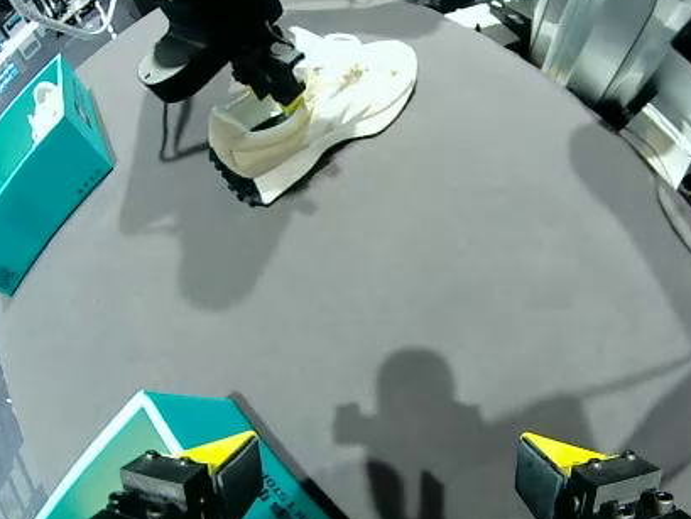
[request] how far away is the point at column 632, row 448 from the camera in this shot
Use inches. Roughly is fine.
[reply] 10 inches.
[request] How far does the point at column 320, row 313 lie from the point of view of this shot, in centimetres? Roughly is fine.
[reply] 34 centimetres.
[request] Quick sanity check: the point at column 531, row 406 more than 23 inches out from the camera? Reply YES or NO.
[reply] NO.
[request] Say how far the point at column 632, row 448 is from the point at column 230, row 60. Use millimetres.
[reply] 520 millimetres.
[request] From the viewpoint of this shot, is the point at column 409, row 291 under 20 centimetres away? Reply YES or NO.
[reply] NO.
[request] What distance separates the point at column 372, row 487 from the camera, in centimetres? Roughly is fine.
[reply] 27 centimetres.
